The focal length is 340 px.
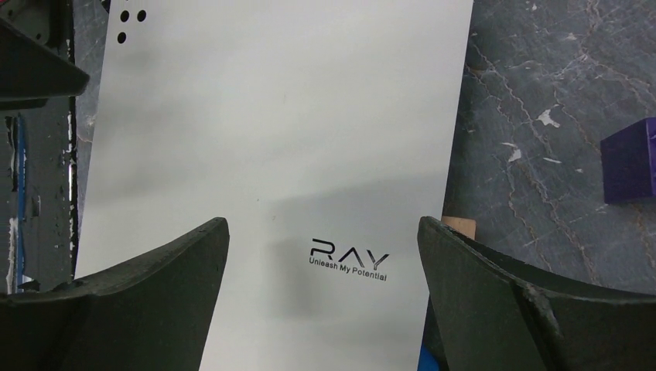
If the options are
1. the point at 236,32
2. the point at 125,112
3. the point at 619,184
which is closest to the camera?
the point at 619,184

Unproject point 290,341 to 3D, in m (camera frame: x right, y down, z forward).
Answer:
(-0.019, 0.082, 0.177)

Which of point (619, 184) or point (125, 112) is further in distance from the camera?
point (125, 112)

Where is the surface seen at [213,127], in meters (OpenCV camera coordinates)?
(-0.067, -0.035, 0.199)

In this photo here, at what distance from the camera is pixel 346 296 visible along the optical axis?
166 millimetres

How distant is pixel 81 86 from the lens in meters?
0.175

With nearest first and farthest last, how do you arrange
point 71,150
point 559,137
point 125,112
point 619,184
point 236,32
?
point 619,184
point 559,137
point 236,32
point 125,112
point 71,150

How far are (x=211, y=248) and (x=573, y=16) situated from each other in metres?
0.217

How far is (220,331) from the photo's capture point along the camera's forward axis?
193 mm

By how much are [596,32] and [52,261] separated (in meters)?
0.417

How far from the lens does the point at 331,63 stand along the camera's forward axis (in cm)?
17.4

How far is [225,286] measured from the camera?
19.3 cm

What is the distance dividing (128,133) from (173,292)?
168 mm

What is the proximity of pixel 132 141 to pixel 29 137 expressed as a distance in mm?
173

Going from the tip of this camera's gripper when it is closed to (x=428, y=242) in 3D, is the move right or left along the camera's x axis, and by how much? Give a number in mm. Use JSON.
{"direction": "right", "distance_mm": 43}

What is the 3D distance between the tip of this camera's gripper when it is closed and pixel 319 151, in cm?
4.3

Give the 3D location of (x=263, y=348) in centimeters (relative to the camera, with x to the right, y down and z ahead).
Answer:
(-3.5, 8.9, 18.3)

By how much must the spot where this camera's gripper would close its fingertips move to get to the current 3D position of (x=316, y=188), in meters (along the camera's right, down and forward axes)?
(-0.004, -0.016, 0.025)

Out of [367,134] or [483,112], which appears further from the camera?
[483,112]

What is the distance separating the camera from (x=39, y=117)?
30.8 centimetres

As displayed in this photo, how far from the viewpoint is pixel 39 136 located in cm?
30.5

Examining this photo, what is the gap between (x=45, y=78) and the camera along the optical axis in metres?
0.162

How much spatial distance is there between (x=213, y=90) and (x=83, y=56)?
194mm

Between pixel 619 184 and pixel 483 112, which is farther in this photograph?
pixel 483 112

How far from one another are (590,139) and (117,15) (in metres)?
0.300

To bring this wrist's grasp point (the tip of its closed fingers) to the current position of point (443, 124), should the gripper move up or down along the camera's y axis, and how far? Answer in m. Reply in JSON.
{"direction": "up", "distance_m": 0.045}

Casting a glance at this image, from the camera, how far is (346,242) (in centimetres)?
16.7
